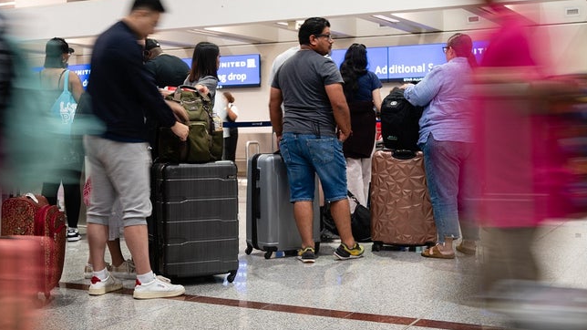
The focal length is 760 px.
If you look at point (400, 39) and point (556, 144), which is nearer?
point (556, 144)

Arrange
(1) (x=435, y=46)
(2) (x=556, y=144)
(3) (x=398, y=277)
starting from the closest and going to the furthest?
(2) (x=556, y=144)
(3) (x=398, y=277)
(1) (x=435, y=46)

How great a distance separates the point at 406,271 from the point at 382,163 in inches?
43.5

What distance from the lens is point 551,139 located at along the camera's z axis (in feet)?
6.10

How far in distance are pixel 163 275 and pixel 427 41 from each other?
11.1m

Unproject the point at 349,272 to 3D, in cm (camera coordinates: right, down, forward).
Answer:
(37, 70, 497)

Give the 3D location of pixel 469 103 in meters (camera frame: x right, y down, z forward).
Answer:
(0.47, -0.17, 2.05)

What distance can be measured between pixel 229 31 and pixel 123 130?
1116 centimetres

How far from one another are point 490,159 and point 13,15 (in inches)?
52.1

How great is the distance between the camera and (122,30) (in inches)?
158

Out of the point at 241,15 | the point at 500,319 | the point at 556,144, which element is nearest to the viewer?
the point at 556,144

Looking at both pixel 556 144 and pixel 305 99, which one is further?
pixel 305 99

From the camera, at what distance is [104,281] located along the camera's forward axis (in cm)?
433

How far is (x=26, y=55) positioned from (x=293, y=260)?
368cm

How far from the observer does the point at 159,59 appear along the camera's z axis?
531cm

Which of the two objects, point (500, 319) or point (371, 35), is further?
point (371, 35)

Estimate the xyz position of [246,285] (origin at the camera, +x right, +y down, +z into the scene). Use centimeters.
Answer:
(-28, 73, 456)

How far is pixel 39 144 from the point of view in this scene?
2.05 m

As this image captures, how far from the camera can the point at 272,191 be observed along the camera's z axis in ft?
18.2

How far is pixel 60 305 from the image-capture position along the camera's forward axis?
3996 mm

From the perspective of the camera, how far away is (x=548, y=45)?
1983 mm

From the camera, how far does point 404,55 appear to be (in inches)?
583

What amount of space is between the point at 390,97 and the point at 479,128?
390cm
